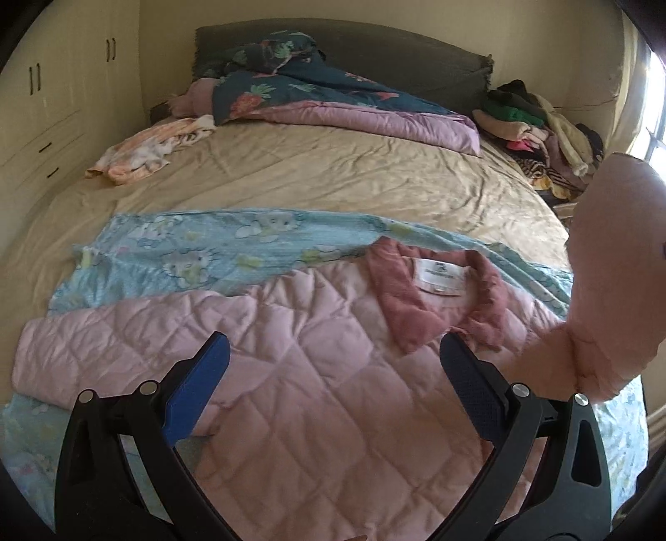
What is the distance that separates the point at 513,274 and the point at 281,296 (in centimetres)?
45.4

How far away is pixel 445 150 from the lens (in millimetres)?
939

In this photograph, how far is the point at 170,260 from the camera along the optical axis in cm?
37.1

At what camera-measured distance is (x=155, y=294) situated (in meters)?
0.33

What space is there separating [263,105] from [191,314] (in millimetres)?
959

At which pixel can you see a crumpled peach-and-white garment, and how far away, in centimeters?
(154,150), 66.4 centimeters

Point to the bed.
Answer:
(333, 175)

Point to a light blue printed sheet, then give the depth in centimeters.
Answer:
[200, 250], 39.0 centimeters

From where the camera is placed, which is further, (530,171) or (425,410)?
(530,171)

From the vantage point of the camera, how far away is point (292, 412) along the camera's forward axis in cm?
22.1

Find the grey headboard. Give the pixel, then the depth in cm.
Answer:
(396, 54), 125.3 cm

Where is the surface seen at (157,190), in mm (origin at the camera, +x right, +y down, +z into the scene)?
(-461, -196, 542)

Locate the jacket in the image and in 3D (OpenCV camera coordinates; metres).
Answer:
(325, 375), at (-0.008, 0.118, 0.258)

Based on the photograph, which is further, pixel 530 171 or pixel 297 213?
pixel 530 171

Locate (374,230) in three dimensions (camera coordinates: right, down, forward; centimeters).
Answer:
(7.6, -6.3, 46.7)

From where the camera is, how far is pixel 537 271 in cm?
43.3

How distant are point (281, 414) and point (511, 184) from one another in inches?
42.49

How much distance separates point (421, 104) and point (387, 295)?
1080mm

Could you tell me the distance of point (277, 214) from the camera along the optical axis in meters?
0.47

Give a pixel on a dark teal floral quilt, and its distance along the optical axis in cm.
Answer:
(300, 88), 91.6 cm

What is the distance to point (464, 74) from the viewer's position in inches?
49.93

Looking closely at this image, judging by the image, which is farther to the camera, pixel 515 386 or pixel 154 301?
pixel 154 301

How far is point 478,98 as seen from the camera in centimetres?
135.3
